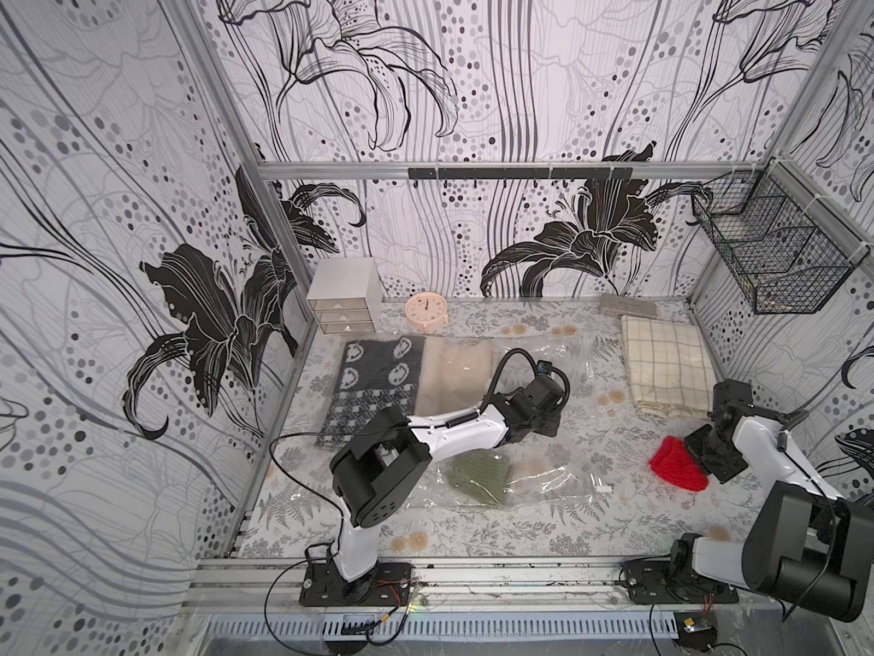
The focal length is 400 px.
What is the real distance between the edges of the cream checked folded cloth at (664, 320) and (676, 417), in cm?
27.2
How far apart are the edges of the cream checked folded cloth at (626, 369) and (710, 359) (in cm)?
22.7
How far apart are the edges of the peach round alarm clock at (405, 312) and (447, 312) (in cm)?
12.2
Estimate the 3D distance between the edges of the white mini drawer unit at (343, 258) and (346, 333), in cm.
21.5
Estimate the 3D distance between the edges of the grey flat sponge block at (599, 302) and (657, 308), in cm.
17.0
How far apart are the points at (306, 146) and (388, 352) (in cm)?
51.8
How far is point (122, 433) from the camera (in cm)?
61.6
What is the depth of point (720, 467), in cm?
75.8
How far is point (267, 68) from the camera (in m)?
0.782
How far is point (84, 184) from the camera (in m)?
0.543
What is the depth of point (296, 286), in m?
1.178
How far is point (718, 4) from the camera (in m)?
0.720
